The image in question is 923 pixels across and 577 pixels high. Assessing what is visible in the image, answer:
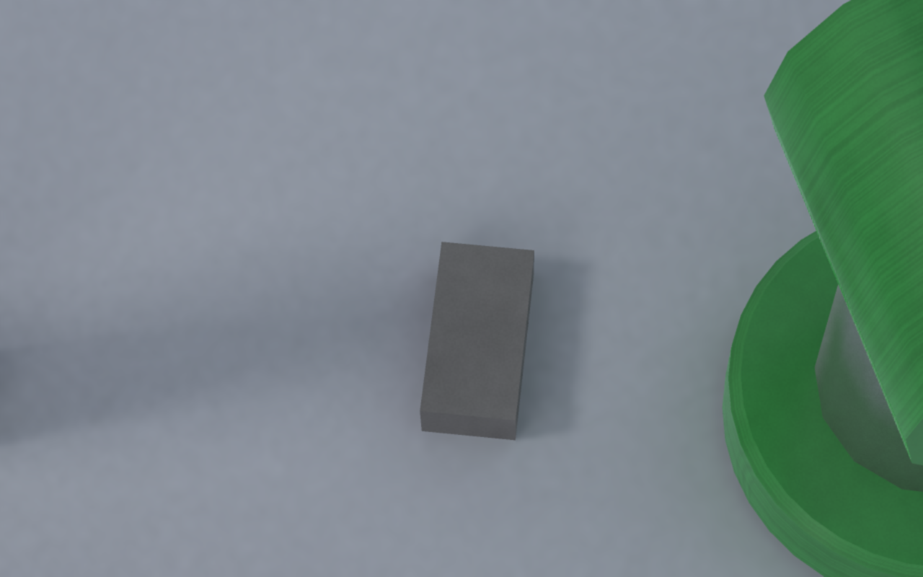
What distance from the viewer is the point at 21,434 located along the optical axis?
0.881 meters

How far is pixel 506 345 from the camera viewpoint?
87.1cm

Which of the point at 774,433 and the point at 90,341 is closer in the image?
the point at 774,433

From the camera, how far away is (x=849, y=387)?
80.0 cm

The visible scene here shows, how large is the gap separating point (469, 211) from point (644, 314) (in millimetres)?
77

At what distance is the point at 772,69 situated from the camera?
3.077 feet

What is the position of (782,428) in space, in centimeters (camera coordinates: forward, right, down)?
(83.9, 10.9, 4.8)

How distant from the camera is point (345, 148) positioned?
0.927 m

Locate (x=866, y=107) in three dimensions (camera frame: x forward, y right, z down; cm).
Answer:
(69.9, 11.5, -5.1)

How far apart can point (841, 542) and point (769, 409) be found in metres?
0.052

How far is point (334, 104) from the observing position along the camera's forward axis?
0.935 meters

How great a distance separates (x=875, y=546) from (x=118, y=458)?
0.268 meters

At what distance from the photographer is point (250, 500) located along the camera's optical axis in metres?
0.869

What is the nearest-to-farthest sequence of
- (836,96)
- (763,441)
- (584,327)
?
(836,96), (763,441), (584,327)

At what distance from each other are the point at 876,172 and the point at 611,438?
0.210 metres

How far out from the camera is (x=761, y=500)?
0.845 metres

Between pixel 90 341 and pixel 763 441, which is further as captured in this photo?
pixel 90 341
